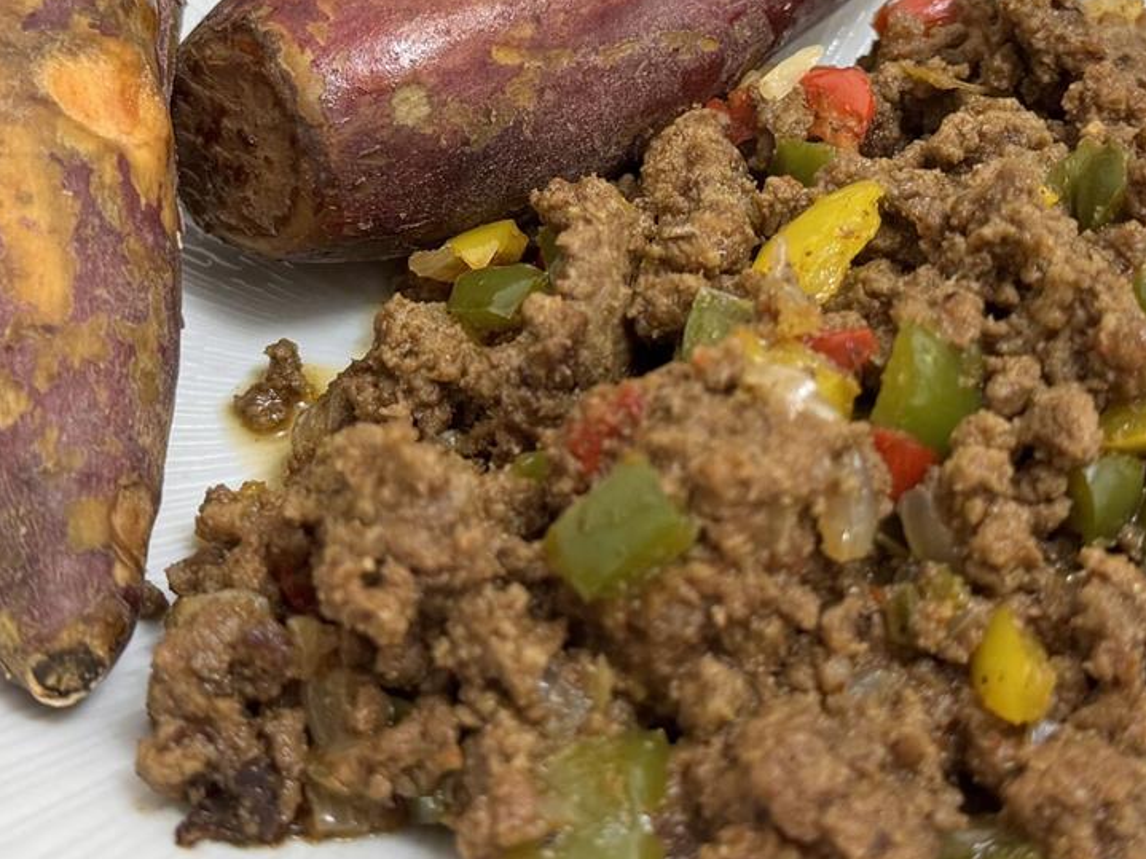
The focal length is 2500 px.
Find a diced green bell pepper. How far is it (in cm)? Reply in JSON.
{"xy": [587, 839], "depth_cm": 29.8}
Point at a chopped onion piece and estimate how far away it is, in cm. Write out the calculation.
Position in the image: (851, 512)
Edges: (845, 561), (856, 450)
Size in the image = √((856 - 845)² + (561 - 450)²) = 112 px
Actual size ≈ 1.4 cm
Depth = focal length × actual size / size in the image = 2500 × 1.4 / 112 = 31.2 cm
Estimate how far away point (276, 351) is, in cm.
37.9
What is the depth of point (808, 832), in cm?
29.4
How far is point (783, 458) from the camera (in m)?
0.308
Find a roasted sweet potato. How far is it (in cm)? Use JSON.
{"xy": [19, 174], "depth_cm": 33.1}
